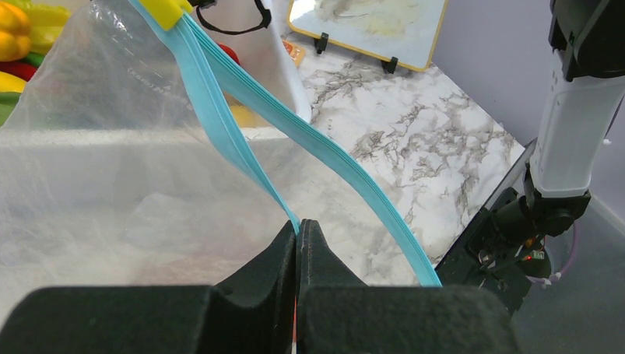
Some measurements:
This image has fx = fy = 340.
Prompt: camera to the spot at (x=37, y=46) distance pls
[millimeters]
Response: 399 millimeters

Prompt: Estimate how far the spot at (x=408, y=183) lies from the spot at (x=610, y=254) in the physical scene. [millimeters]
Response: 444 millimeters

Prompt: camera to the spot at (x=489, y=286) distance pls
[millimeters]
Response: 483 millimeters

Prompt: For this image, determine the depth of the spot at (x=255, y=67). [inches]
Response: 17 inches

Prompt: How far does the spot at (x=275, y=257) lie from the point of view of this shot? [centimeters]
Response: 10 centimeters

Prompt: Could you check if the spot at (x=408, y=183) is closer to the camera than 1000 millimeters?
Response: yep

